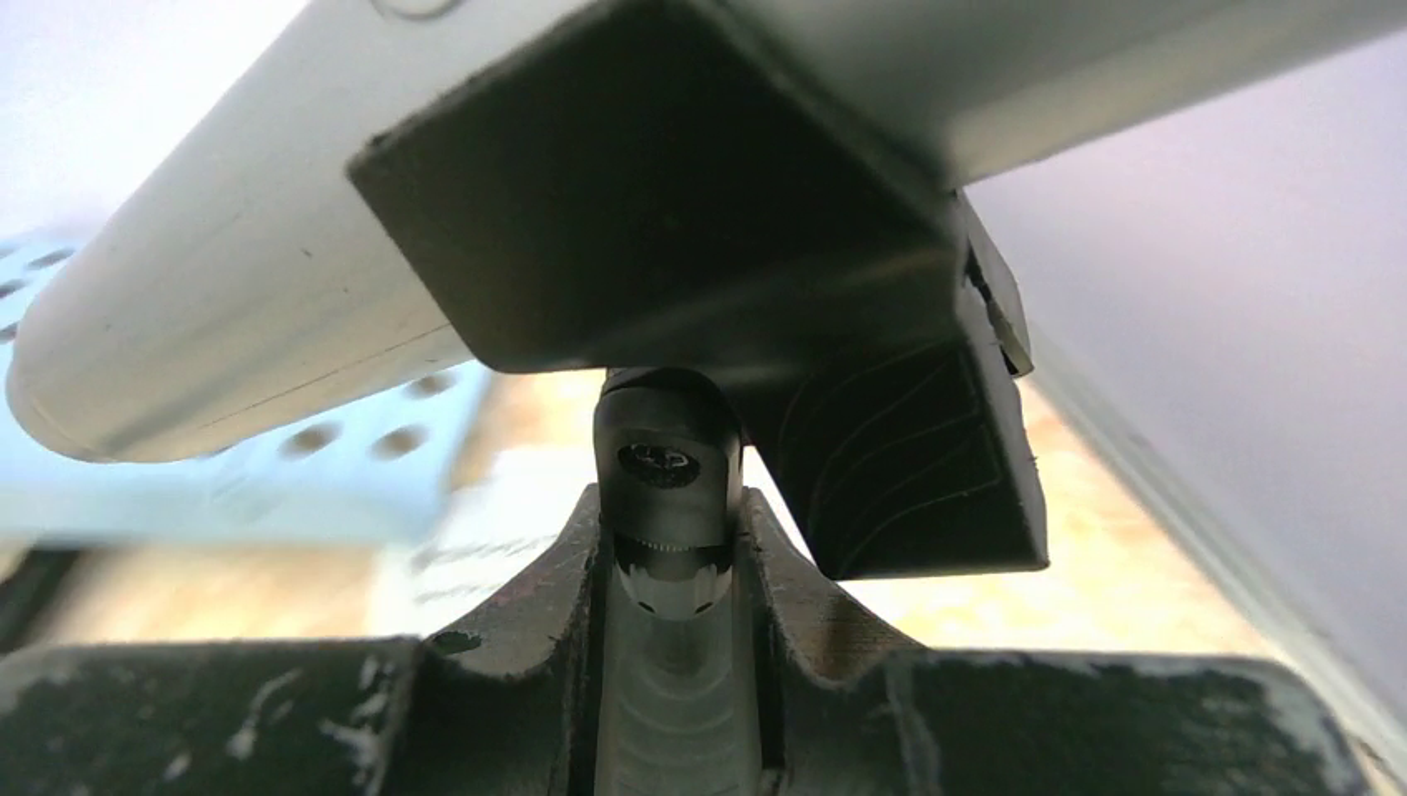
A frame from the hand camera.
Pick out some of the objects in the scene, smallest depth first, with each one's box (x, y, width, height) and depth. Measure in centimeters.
1. light blue plastic rack: [0, 242, 489, 304]; 30.8 cm
2. white paper: [370, 448, 435, 187]; 37.1 cm

